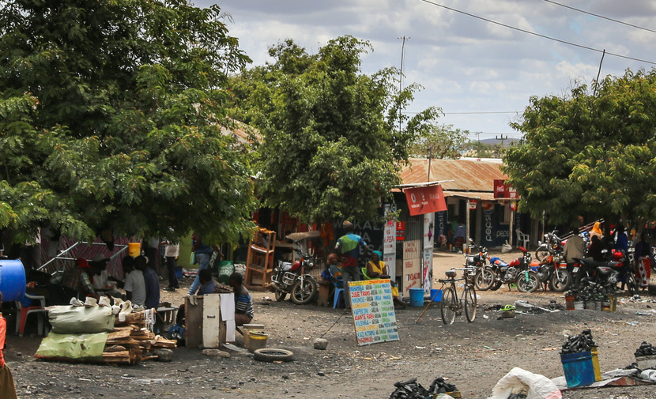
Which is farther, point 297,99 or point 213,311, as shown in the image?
point 297,99

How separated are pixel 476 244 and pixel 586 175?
18.6 metres

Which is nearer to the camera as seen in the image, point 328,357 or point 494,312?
point 328,357

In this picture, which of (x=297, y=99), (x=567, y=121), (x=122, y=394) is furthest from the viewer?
(x=567, y=121)

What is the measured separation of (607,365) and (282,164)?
10.6 meters

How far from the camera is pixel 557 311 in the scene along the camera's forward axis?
84.3 feet

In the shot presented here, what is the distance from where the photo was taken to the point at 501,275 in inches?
1222

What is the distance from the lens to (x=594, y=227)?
3262 cm

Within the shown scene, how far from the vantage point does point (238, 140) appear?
103ft

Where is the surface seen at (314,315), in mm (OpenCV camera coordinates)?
(-319, 2748, 23650)

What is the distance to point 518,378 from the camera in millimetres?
8410

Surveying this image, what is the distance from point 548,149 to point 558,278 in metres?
4.05

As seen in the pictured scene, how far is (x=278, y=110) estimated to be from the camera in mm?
25008

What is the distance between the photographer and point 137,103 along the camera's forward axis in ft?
61.3

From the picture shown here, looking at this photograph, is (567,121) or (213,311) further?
(567,121)

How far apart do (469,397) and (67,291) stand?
7550 millimetres

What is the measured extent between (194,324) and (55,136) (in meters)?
4.09

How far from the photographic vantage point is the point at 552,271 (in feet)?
100

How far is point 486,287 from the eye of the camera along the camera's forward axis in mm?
31299

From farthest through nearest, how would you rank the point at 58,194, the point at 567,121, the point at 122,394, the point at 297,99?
1. the point at 567,121
2. the point at 297,99
3. the point at 58,194
4. the point at 122,394

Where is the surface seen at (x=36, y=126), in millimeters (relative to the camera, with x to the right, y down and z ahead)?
(-5278, -1331, 17781)

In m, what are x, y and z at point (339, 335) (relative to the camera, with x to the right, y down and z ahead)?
(0.23, 2.83, 20.82)

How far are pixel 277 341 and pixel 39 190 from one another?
5.84m
